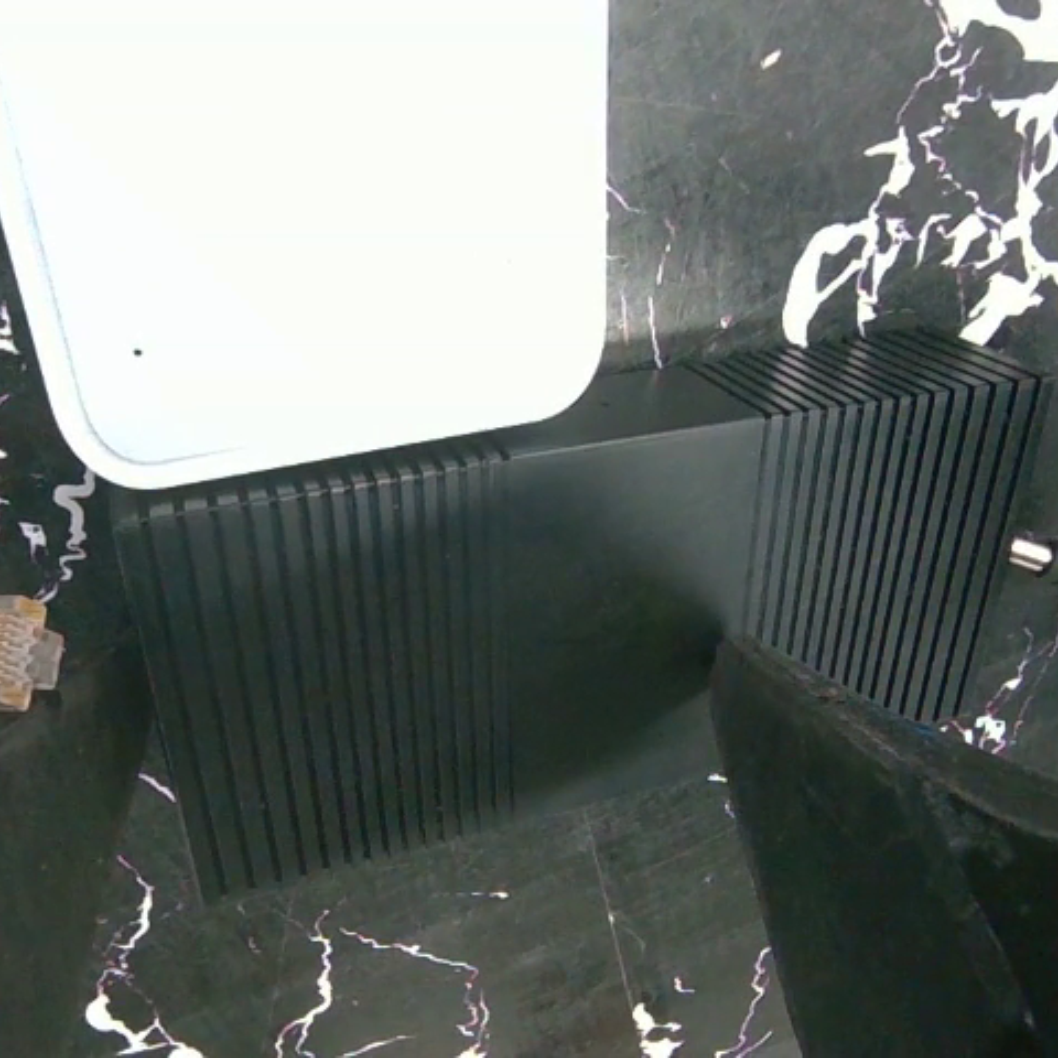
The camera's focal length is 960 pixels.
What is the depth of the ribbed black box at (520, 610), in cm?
14.5
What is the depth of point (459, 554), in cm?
13.0
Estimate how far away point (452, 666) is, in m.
0.14
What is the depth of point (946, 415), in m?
0.14
